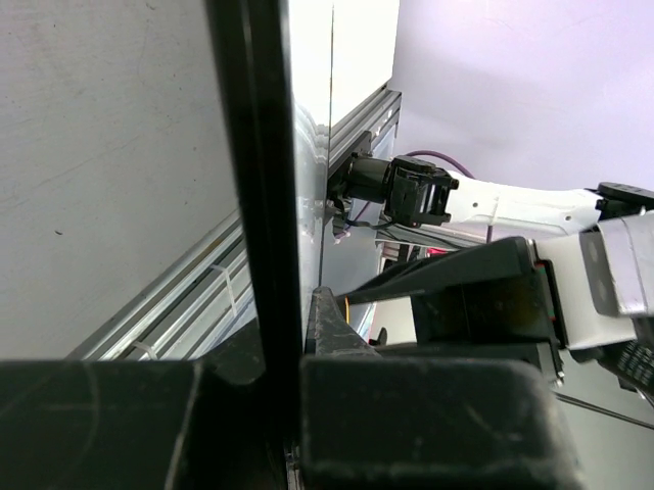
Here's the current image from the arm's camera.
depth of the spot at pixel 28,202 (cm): 18.1
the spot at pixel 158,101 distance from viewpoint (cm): 23.8
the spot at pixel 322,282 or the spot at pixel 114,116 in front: spot at pixel 114,116
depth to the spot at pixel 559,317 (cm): 21.4
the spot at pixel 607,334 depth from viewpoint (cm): 20.1
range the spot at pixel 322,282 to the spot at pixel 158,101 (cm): 43.3
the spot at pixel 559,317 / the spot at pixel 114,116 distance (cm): 26.2
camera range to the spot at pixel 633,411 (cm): 289.5
